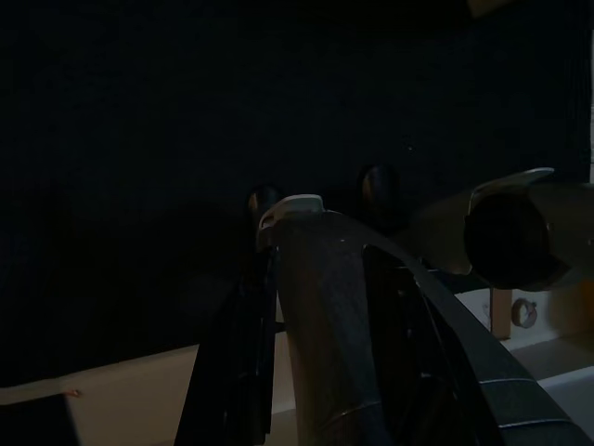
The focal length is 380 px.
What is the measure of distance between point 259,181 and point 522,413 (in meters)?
0.517

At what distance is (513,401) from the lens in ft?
0.377

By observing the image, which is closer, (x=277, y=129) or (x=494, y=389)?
(x=494, y=389)

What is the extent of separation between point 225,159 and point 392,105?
0.286m

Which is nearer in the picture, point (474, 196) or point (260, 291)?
point (260, 291)

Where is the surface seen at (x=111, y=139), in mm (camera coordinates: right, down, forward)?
(-270, -118, 540)

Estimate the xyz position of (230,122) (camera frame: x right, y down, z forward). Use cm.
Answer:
(-10.5, -15.1, 57.2)

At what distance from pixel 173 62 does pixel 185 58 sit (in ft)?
0.060

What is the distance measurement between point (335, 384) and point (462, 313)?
0.056 m

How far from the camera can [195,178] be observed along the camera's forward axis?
0.576m

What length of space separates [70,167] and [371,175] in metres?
0.454

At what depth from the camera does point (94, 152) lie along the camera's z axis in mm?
537

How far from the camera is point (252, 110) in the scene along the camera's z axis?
575mm

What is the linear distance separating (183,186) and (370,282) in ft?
1.698

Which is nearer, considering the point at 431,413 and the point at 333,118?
the point at 431,413

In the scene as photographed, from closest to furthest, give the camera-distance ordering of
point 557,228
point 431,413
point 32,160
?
point 431,413
point 557,228
point 32,160

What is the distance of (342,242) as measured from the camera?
189 mm

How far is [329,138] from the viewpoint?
61.0cm

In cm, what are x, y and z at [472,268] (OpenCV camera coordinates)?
(16.8, 4.5, 36.6)

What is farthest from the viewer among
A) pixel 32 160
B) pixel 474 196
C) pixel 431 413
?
pixel 32 160

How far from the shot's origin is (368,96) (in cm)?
61.2

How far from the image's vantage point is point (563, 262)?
27.9 centimetres

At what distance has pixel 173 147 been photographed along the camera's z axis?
56.1 cm
